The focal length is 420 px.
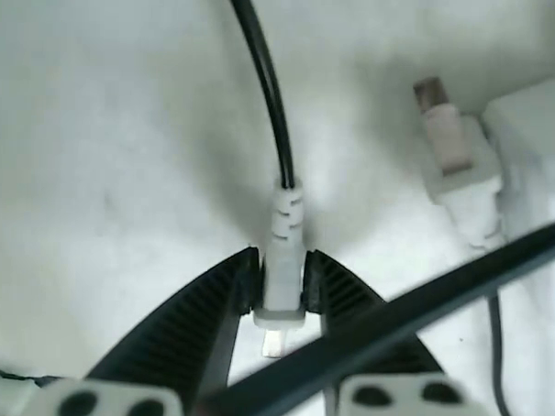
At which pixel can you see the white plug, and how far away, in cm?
(283,258), 11.6 cm

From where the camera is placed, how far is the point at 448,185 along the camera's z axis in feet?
0.293

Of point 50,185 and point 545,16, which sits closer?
point 545,16

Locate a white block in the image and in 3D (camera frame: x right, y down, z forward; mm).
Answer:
(538, 121), at (53, -18, 85)

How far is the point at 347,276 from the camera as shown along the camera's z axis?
0.109 m

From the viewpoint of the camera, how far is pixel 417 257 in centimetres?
12.5

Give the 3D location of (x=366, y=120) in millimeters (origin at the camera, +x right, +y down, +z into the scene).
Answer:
(22, -22, 105)

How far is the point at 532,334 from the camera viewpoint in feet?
0.452

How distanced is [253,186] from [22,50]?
0.068 meters

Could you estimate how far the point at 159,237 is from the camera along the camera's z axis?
0.132m

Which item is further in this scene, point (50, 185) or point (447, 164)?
point (50, 185)

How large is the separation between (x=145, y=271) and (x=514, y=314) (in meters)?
0.121

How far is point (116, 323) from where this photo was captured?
0.155 m

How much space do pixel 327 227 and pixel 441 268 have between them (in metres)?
0.037

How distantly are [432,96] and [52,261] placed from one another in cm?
12.8

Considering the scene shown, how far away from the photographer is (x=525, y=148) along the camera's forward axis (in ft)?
0.269

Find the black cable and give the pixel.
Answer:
(263,84)

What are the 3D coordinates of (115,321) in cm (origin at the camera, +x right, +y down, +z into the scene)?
(-6.0, 4.2, 15.4)

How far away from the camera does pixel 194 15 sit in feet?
0.316
